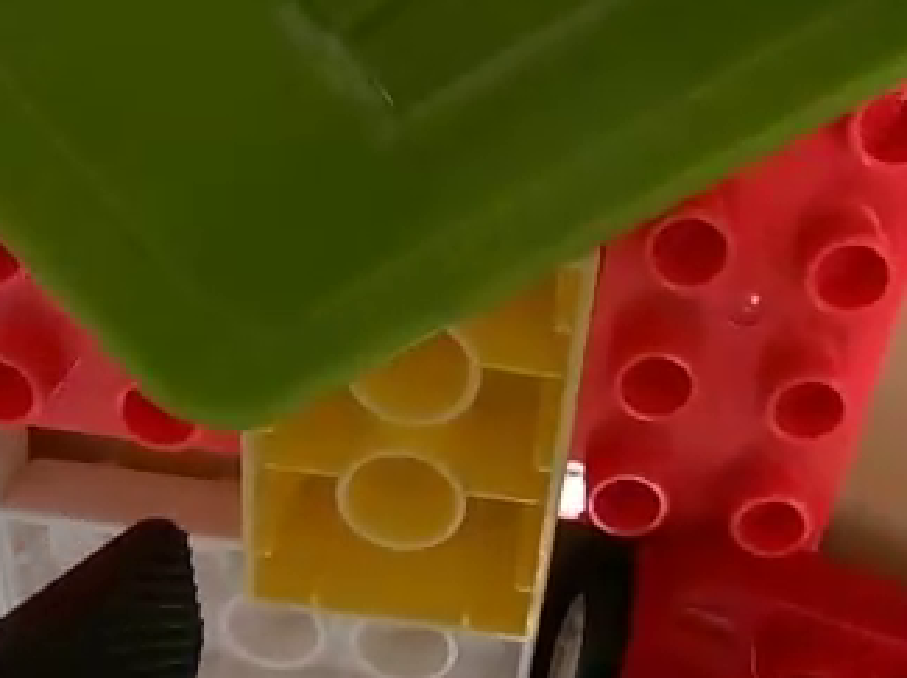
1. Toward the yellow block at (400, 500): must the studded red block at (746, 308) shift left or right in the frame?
Left
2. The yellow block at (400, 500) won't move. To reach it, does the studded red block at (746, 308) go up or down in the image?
Down
